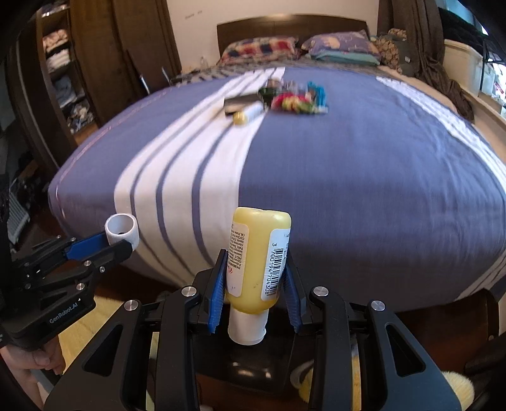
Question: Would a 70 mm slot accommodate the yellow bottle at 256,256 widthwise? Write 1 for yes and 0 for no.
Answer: 1

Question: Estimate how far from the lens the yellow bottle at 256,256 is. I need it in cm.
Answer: About 9.0 cm.

